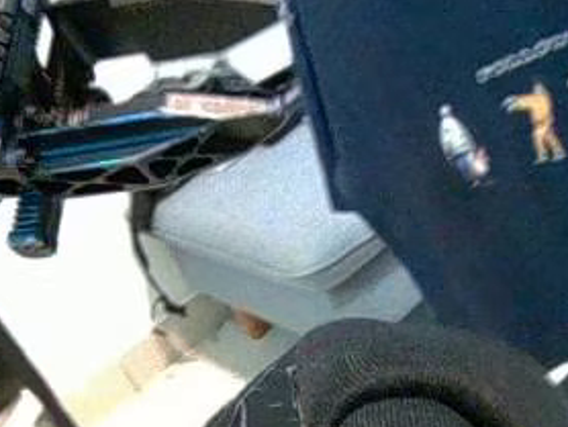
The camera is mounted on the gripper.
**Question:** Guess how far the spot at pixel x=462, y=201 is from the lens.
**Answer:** 65.6 cm

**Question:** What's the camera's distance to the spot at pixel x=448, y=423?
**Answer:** 9.4 cm

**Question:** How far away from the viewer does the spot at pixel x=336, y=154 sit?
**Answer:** 66.4 cm

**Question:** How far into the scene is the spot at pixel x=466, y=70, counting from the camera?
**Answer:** 59.8 cm

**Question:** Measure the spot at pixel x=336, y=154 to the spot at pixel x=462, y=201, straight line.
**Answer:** 10.5 cm

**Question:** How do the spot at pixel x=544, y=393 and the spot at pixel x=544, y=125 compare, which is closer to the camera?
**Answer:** The spot at pixel x=544, y=393

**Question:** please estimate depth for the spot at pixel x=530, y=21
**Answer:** 57.0 cm

